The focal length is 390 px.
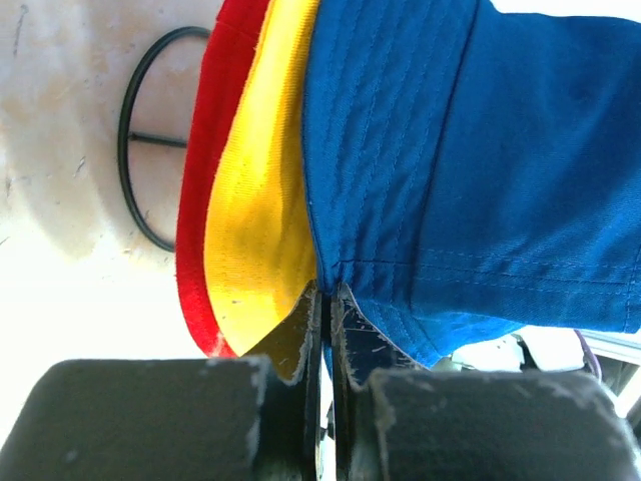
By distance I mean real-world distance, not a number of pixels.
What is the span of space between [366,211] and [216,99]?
3.04 inches

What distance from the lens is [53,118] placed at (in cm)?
16.2

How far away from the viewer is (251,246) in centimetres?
13.5

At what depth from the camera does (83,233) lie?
0.618ft

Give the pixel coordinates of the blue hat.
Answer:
(481, 150)

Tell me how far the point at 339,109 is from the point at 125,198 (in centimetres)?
13.2

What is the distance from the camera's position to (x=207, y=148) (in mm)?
120

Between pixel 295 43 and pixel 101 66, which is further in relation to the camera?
pixel 101 66

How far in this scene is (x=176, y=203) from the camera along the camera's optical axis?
25.2cm

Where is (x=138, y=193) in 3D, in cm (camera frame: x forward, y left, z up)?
(21.8, 10.5, 2.7)

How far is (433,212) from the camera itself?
17.3 centimetres

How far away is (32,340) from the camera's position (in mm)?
174

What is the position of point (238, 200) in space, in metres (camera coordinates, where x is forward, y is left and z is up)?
(0.123, 0.027, 0.013)

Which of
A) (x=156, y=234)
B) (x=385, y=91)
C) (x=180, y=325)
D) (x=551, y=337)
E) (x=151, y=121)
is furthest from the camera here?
(x=551, y=337)

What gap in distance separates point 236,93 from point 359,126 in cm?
5.4

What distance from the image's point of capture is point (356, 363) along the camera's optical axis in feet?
0.249

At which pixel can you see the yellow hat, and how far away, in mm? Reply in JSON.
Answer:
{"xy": [255, 220], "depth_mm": 131}

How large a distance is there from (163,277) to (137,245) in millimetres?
36

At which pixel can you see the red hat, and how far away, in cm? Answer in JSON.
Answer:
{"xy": [205, 200], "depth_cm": 12.5}

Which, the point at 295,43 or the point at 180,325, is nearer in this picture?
the point at 295,43
